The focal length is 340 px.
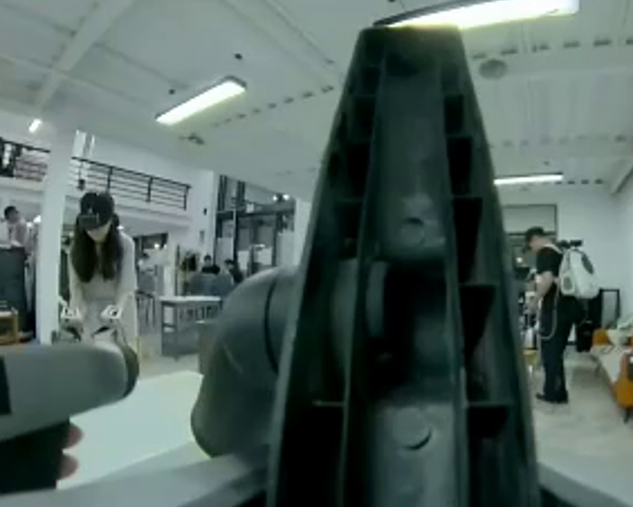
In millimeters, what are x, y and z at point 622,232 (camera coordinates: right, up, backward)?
(4376, 373, -3615)

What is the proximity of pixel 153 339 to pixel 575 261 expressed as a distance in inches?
215.29

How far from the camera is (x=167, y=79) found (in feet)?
10.309

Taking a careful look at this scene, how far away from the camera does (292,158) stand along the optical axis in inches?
207.02

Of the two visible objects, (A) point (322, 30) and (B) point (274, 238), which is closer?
(A) point (322, 30)

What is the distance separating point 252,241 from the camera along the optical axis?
5.733 meters

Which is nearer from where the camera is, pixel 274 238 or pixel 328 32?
pixel 328 32

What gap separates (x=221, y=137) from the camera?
15.281 ft

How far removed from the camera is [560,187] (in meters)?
4.133

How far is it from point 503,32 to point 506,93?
0.942 meters

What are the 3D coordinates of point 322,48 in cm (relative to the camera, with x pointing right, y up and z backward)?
(-2.4, 165.8, -257.4)

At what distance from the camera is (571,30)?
5.661 ft

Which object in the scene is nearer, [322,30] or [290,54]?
[322,30]

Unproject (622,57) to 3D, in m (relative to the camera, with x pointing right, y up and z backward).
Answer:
(2.145, 1.546, -1.647)

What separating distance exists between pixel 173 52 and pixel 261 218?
3.182 metres

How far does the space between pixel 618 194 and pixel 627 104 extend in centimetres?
198.4

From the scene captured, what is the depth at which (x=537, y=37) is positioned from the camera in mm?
1902

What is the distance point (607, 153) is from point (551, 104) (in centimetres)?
134.2

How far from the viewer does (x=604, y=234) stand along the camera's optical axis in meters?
3.767

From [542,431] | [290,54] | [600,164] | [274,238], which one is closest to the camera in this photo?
[542,431]

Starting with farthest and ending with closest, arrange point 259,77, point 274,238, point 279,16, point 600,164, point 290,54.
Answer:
point 274,238
point 600,164
point 259,77
point 290,54
point 279,16

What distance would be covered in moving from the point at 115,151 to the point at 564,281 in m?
6.454

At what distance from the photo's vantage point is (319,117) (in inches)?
152.84
